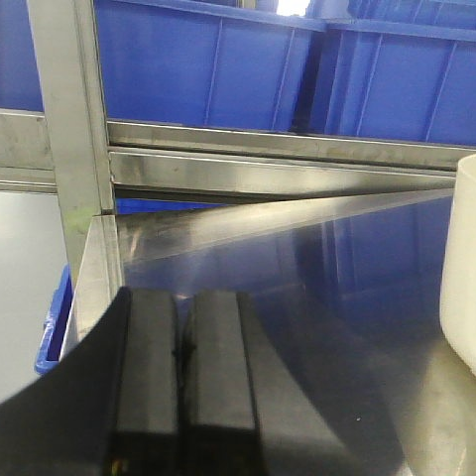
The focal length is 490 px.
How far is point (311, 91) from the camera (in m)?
0.72
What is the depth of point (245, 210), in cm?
58.0
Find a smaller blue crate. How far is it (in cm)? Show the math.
Location: (396, 81)
Edges: (402, 139), (412, 25)
Size in pixels = sqrt((412 - 402)**2 + (139 - 25)**2) = 114 px
True size ~ 14.5 cm
Depth = focal length * true size / size in pixels = 490 * 14.5 / 114 = 62.3 cm
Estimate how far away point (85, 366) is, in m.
0.08
